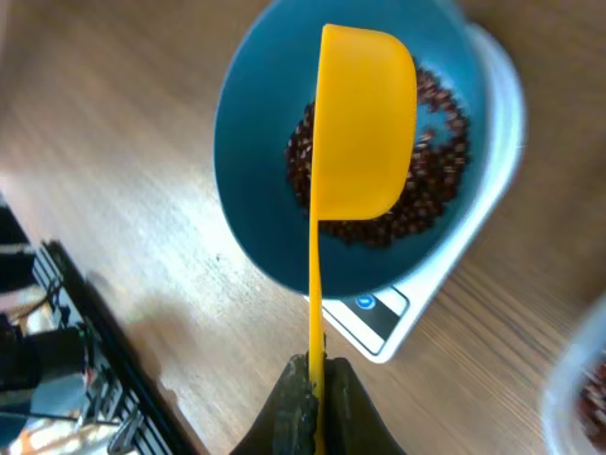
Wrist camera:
<question>Compared with the point at [30, 169], is the point at [277, 262] farther from the camera? Yes or no?</question>
<answer>no</answer>
<question>How much extra depth does the point at [71, 407] have over the point at [280, 19] (centimeters)? Roughly is fine.</question>
<answer>30</answer>
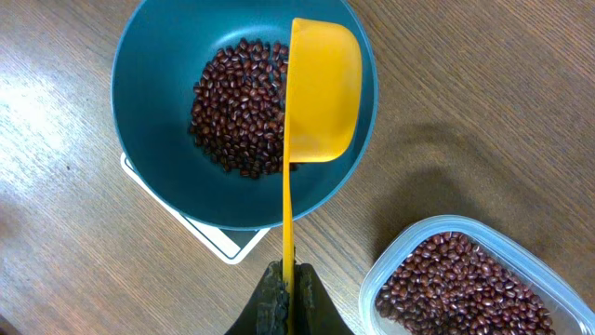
<question>Compared with the point at [480, 320], is the point at [56, 112] farther from the camera? Yes or no?</question>
<answer>yes</answer>
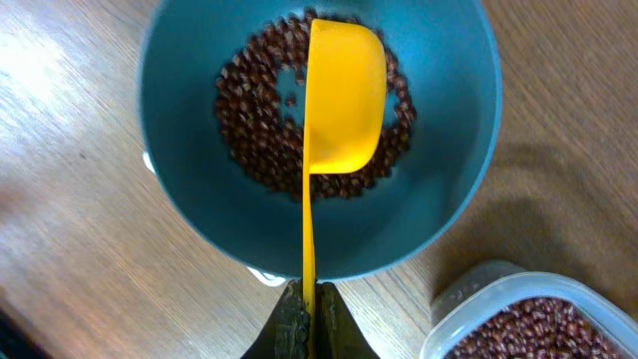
<question>Compared with the point at [501, 170], is the point at [189, 138] farther from the camera? Yes or no?</question>
<answer>no</answer>
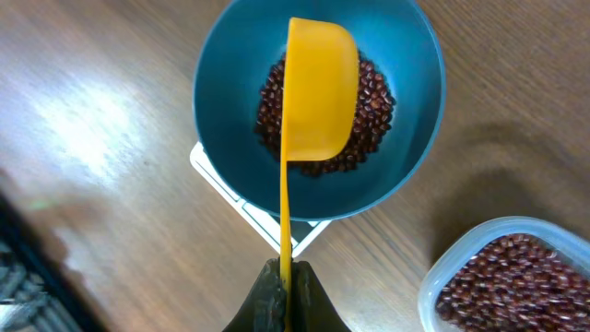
<question>Compared with the point at [182, 231], is the point at [457, 318] farther from the camera? Yes or no?</question>
<answer>no</answer>
